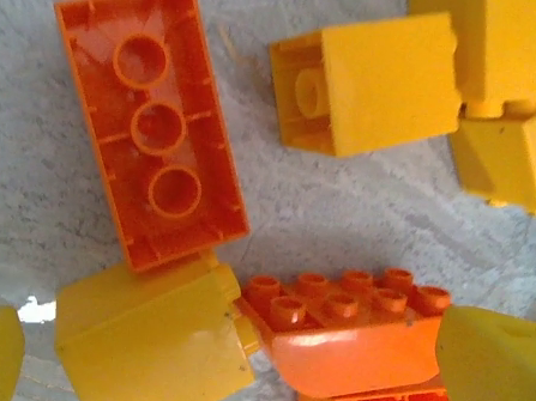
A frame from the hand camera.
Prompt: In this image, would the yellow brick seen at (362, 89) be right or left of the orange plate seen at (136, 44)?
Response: right

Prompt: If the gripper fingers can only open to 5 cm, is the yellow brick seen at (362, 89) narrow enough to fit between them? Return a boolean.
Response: true

